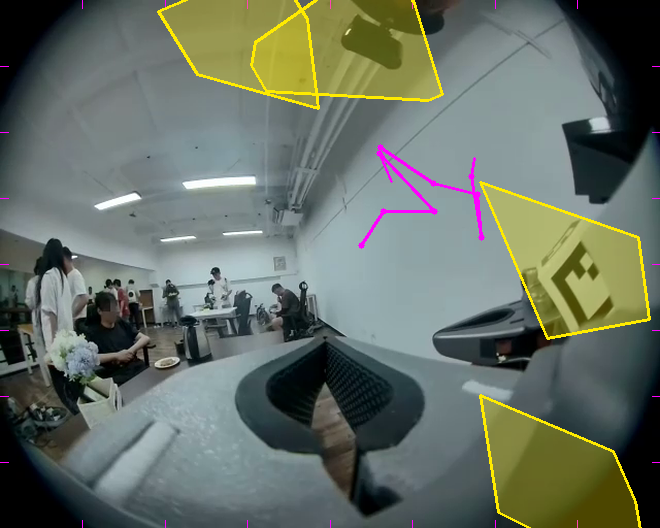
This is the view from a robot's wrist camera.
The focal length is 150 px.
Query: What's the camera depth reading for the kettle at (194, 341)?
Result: about 0.65 m
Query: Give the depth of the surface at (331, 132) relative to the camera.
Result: about 1.46 m
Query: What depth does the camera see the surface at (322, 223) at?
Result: about 3.17 m
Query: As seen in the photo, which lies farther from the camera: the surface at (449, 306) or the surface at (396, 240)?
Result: the surface at (396, 240)
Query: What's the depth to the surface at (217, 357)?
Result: about 0.72 m
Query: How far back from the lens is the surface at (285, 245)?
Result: about 5.68 m
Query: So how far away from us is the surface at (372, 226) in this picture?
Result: about 1.70 m
